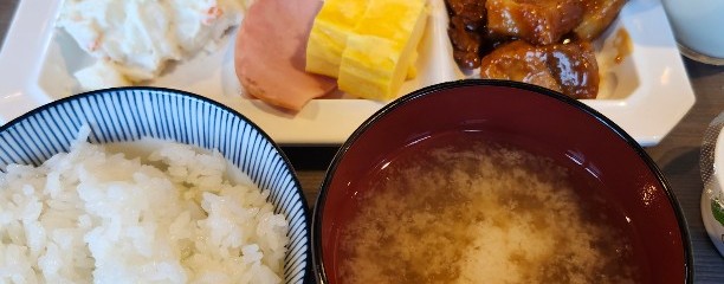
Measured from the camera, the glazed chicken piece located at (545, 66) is 386 mm away.
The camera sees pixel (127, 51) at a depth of 386 mm.
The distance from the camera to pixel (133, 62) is 391 mm.
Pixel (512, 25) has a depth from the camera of 391 mm.
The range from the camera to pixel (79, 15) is 382 mm.
